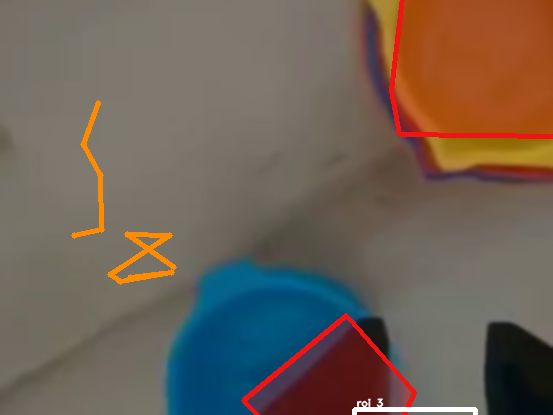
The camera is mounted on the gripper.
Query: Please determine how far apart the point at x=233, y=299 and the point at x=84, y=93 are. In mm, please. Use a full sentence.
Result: The 3D distance between the point at x=233, y=299 and the point at x=84, y=93 comes to 92 millimeters.
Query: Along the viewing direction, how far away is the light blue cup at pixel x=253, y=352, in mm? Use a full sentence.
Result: From the lens, the light blue cup at pixel x=253, y=352 is about 237 millimeters away.
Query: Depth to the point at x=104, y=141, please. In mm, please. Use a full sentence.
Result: The camera is separated from the point at x=104, y=141 by 258 millimeters.
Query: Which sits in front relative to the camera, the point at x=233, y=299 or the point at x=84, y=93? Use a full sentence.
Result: Of the point at x=233, y=299 and the point at x=84, y=93, the one in front from the camera's view is the point at x=233, y=299.
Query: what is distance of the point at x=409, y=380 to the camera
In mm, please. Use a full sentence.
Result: From where the picture was taken, the point at x=409, y=380 is about 261 millimeters away.
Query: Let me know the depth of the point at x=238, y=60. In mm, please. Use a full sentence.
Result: The distance between the lens and the point at x=238, y=60 is 249 millimeters.
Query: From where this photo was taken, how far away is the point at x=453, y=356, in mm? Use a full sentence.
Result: Relative to the camera, the point at x=453, y=356 sits at a depth of 257 millimeters.
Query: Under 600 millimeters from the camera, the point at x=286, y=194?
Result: Yep.
